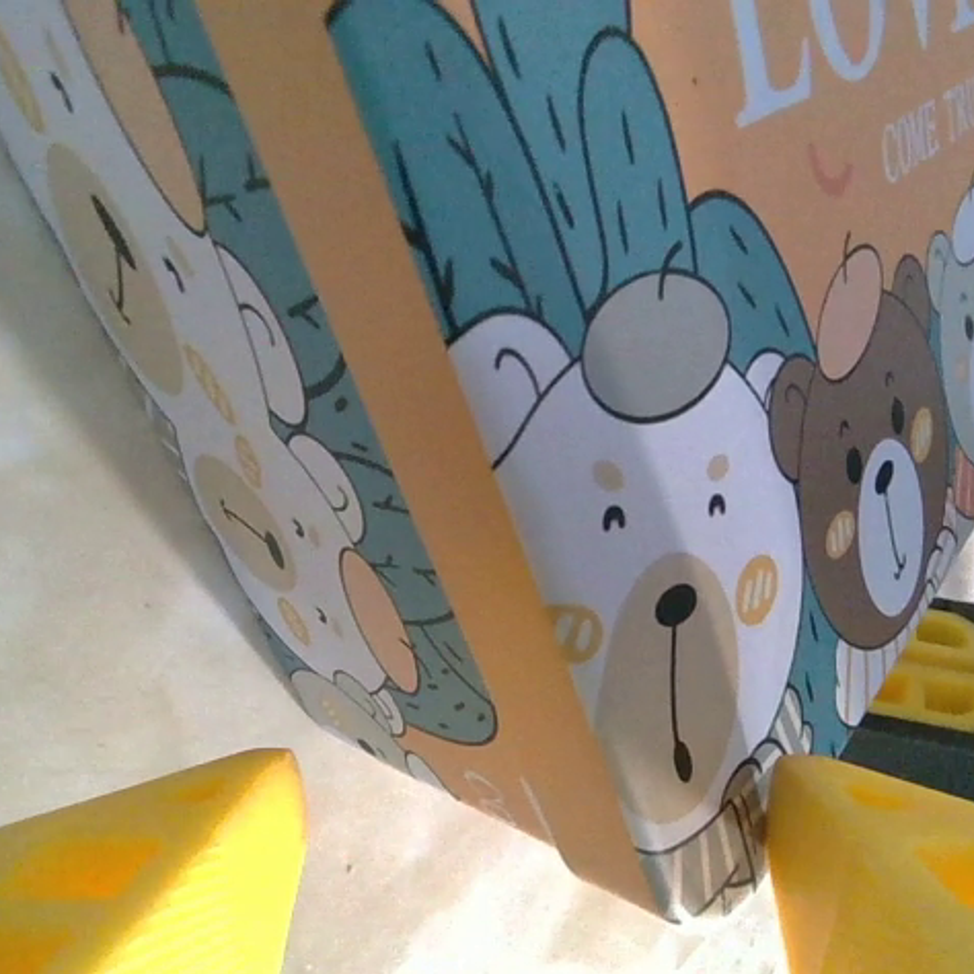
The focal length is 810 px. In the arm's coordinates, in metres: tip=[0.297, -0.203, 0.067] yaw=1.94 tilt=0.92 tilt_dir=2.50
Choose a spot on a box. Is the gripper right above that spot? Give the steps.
Box: pixel (592, 350)
Spot straight below the gripper: (533, 795)
Offset right in the picture ~ -0.010 m, after correcting for the viewing angle (in raw pixels, the point is right of the landing spot)
Offset up in the picture ~ 0.048 m
Picture right, in the arm's axes = (cos(yaw), sin(yaw)) = (cos(1.94), sin(1.94)) = (-0.361, 0.933)
Picture up, in the arm's axes = (-sin(yaw), cos(yaw)) = (-0.933, -0.361)
Move = offset right * picture right + offset up * picture up = -0.010 * (-0.361, 0.933) + 0.048 * (-0.933, -0.361) = (-0.041, -0.027) m
Target = tip + move = (0.297, -0.203) + (-0.041, -0.027) = (0.256, -0.230) m
Length of the move = sqrt((-0.041)**2 + (-0.027)**2) = 0.049 m
Lined up (within 0.02 m)? 0.049 >= 0.02, so no
